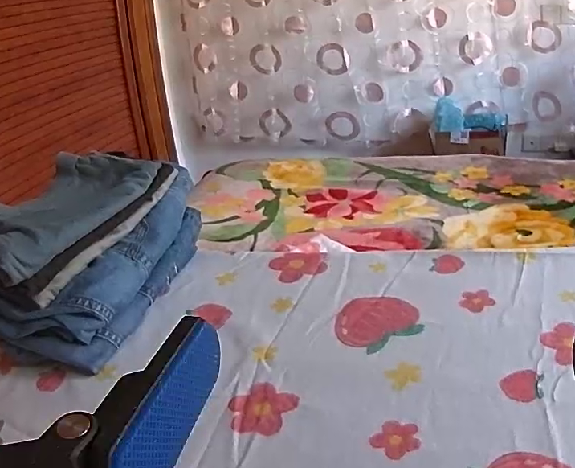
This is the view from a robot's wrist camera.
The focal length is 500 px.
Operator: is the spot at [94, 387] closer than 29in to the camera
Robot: Yes
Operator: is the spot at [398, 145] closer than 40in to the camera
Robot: No
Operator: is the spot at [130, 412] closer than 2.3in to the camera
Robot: No
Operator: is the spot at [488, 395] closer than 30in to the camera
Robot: Yes
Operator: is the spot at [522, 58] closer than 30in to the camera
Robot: No
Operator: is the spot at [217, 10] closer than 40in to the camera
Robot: No
